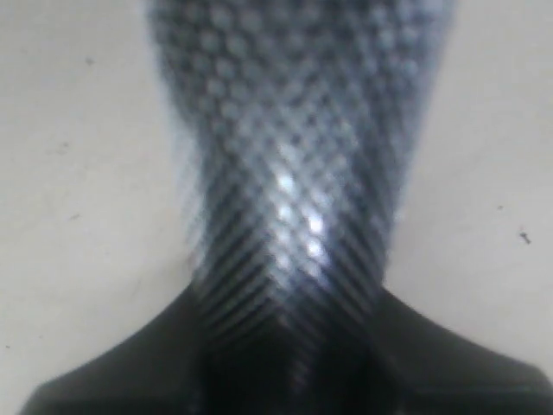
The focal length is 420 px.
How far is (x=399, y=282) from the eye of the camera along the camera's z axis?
4.49 inches

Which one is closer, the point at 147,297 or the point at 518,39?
the point at 518,39

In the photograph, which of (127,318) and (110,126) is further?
(127,318)

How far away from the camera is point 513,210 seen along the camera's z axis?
3.87 inches

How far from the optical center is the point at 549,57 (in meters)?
0.076

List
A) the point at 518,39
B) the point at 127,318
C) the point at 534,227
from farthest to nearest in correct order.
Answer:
the point at 127,318, the point at 534,227, the point at 518,39

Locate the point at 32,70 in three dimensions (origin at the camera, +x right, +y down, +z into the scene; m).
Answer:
(-0.046, -0.022, 0.081)

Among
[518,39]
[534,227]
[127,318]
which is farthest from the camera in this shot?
[127,318]

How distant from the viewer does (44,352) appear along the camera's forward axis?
14.2 centimetres

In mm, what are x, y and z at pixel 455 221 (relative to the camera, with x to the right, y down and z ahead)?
(43, 8, 101)

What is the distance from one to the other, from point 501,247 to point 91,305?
11.3cm

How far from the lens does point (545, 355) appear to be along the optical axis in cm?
13.3

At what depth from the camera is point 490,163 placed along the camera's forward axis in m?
0.091

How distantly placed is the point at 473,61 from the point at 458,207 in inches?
1.38

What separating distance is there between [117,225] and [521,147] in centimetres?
9.3

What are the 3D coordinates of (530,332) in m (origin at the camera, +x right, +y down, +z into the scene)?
(0.075, 0.042, 0.126)

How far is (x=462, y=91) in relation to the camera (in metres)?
0.080

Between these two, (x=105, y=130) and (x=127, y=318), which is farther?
(x=127, y=318)

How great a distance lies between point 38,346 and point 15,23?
108 mm

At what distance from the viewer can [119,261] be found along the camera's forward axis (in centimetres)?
11.4

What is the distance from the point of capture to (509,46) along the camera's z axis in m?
0.075
